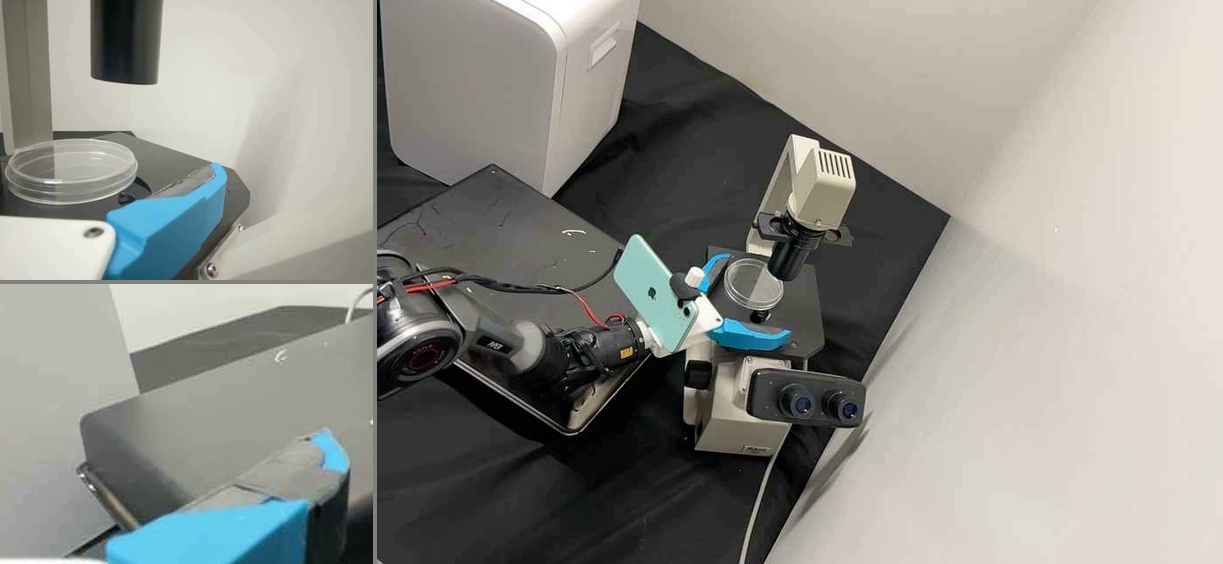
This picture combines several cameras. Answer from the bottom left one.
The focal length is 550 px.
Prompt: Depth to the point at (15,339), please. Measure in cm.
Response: It's 45.9cm away.

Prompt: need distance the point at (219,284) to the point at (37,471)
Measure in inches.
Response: I'd say 41.4in.

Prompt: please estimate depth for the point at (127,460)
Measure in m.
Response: The point at (127,460) sits about 0.371m away.

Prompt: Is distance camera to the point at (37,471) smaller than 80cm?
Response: Yes

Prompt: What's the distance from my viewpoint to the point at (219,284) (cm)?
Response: The depth is 143.5cm.

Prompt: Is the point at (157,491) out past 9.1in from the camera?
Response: Yes

